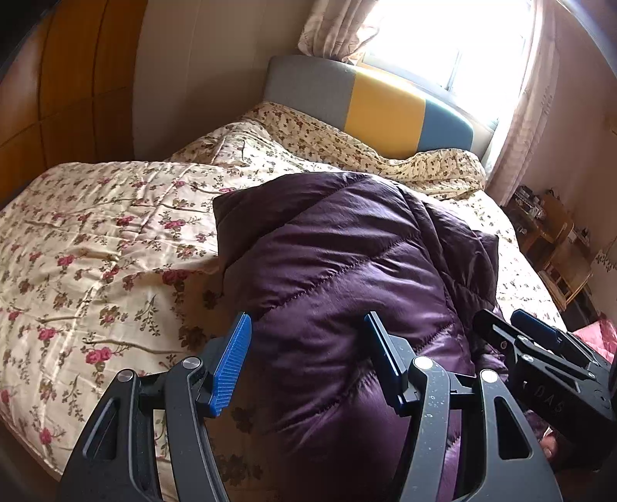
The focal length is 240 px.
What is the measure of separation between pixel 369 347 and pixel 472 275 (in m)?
0.11

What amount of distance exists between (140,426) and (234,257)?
14.8cm

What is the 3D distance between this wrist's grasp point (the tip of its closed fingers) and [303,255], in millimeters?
42

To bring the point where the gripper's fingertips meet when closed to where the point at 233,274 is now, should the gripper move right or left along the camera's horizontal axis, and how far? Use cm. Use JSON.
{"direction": "left", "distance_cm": 5.4}

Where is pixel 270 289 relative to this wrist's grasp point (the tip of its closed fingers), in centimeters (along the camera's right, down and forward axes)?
(-2.2, -1.6, 0.9)

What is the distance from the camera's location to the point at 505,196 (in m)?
1.15

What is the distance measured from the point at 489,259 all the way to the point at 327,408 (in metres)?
0.17

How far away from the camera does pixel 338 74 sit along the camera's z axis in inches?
32.14

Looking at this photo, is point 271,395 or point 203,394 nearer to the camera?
point 203,394

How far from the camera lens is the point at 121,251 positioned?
0.777ft

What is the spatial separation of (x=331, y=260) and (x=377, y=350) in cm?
6.6

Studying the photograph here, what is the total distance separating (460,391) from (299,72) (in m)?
1.14

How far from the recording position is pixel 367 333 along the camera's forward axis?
0.370 feet

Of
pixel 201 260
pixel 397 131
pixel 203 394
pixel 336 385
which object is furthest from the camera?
pixel 397 131

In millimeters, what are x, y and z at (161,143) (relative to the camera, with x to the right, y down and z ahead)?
(-974, -764, 1235)

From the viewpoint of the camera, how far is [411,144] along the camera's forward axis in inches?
38.59

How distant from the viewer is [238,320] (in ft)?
0.35

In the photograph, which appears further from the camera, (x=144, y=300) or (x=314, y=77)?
(x=314, y=77)

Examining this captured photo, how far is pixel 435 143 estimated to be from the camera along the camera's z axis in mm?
988

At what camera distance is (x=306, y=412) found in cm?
9.7

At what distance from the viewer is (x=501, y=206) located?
4.201ft

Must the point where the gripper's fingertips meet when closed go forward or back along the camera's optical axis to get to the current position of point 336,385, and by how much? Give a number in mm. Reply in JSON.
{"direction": "back", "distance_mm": 26}

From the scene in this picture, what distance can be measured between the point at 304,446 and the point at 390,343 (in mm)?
64

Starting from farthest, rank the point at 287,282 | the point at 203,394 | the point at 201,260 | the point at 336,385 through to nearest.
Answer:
the point at 201,260
the point at 287,282
the point at 336,385
the point at 203,394

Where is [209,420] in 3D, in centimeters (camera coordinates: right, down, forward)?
(-7.6, 12.6, 14.2)

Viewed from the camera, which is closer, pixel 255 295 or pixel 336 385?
pixel 336 385

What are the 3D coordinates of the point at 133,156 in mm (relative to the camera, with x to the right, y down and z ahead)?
(-1267, -736, 1266)
